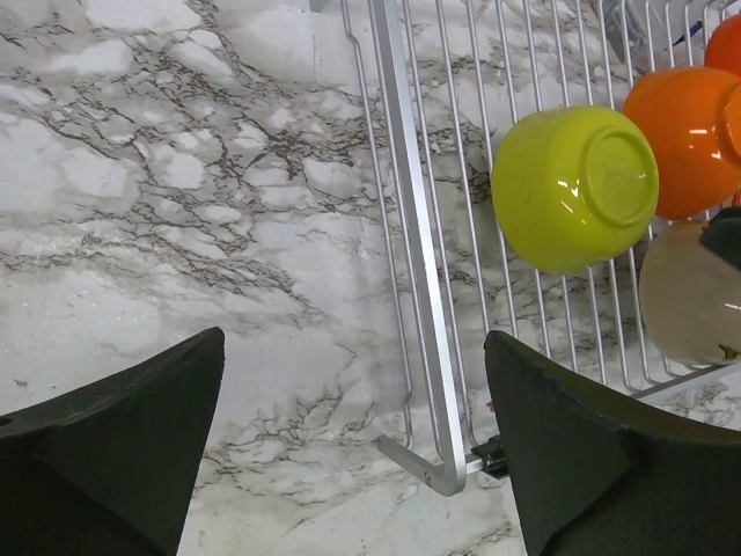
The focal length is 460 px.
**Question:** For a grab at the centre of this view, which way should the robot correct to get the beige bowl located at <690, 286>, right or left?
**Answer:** Right

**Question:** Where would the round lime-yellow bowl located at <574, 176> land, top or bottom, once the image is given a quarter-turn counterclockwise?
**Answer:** Top

